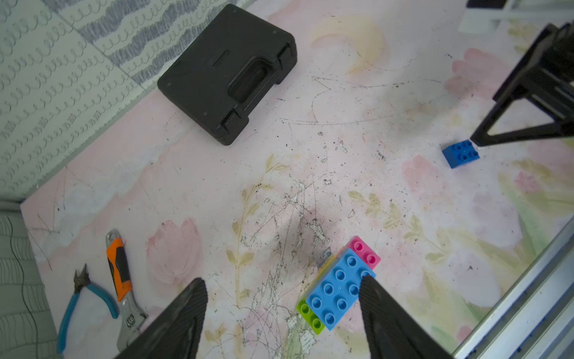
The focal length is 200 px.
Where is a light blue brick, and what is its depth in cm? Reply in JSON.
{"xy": [333, 294], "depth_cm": 18.4}
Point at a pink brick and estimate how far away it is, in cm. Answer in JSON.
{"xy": [359, 247], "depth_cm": 21.0}
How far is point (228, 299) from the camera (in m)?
0.328
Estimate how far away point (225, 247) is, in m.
0.352
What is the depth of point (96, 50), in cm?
40.1
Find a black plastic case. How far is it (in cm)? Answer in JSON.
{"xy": [240, 57], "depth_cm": 37.7}
